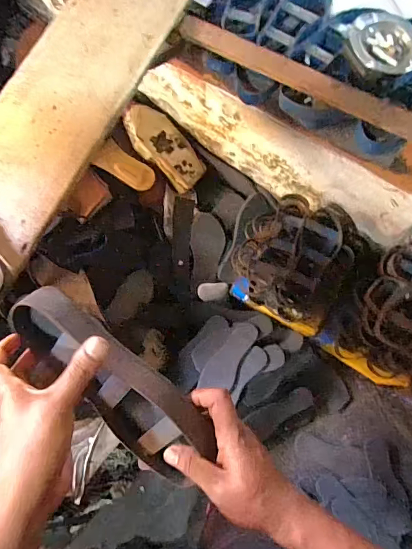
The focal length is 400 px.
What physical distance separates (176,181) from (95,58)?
1.421 ft

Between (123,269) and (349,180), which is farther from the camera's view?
(123,269)

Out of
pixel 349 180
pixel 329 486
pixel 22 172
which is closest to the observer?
pixel 22 172

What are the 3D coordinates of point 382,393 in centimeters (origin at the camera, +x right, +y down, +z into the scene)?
(55.5, 37.4, 124.9)

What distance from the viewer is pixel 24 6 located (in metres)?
0.923

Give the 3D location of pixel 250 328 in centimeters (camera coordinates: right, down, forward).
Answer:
(12.8, 15.4, 113.1)

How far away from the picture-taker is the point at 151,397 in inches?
14.86

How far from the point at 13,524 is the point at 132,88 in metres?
0.586

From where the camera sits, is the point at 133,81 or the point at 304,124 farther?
the point at 304,124

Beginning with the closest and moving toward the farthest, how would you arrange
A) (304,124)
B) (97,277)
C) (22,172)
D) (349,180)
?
1. (22,172)
2. (304,124)
3. (349,180)
4. (97,277)

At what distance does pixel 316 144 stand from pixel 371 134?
126mm

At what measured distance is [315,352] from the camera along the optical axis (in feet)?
3.989

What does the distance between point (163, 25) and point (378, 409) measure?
1.179m

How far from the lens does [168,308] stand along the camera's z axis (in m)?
1.126

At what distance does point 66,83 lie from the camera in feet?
2.035

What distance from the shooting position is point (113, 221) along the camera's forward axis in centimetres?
101.5

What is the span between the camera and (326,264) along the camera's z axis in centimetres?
91.9

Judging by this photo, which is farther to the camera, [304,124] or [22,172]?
[304,124]

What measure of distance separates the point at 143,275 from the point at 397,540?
1006 millimetres

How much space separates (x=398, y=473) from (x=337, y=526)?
1.005 meters

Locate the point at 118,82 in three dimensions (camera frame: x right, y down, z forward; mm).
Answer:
(-137, -301, 624)

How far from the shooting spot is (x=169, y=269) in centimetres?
111.0

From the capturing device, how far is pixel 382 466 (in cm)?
116.9
